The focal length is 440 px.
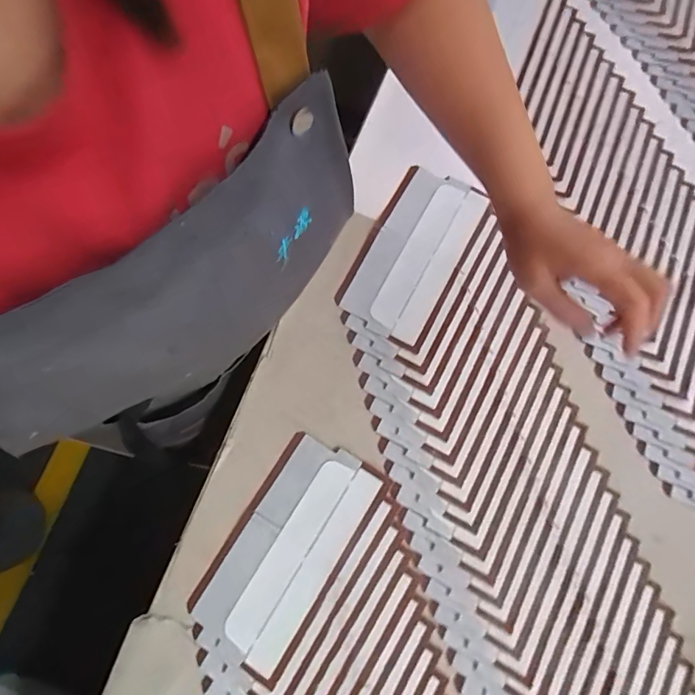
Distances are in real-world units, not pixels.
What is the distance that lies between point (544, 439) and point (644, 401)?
0.135m

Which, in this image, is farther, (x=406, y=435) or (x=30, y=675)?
(x=30, y=675)

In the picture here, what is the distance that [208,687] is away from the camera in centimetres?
47.3

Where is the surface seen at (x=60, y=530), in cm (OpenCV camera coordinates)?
(-81.0, 51.5, 125.0)

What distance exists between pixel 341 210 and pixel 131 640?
0.505m

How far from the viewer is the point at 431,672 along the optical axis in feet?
1.564

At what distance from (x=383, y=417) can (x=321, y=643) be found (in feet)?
0.822

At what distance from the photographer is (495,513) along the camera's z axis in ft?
1.676

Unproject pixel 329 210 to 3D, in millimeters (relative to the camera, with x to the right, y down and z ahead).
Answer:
(-12, -88, 286)

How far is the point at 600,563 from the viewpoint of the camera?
19.75 inches

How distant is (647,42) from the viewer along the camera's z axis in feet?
2.258

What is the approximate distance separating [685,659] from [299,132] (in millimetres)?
643

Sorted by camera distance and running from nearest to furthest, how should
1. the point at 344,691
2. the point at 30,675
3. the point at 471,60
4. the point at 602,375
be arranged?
1. the point at 471,60
2. the point at 344,691
3. the point at 602,375
4. the point at 30,675

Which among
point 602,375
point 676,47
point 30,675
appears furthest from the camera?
point 30,675

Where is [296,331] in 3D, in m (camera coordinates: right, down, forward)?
(-0.064, -0.020, 0.556)

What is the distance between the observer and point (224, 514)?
50.7cm

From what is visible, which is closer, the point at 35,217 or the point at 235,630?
the point at 35,217

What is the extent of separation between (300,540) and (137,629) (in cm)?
19.6

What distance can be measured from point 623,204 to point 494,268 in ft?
0.757

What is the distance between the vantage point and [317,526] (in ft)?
1.647

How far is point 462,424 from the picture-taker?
530mm

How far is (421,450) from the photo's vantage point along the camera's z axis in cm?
52.6

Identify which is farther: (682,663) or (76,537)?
(76,537)
